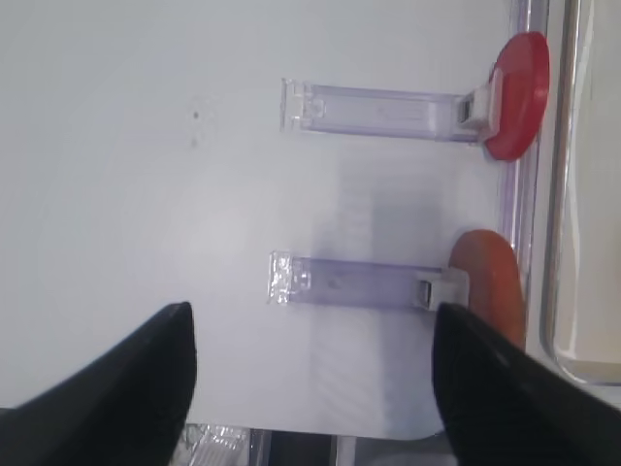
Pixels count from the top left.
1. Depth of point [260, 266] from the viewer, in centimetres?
35.0 cm.
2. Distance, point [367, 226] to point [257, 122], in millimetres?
112 mm.
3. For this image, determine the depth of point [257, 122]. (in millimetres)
352 mm.
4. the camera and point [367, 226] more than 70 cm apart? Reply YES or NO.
NO.
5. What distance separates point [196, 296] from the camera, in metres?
0.349 m.
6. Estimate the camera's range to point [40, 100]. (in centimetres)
35.2 cm.
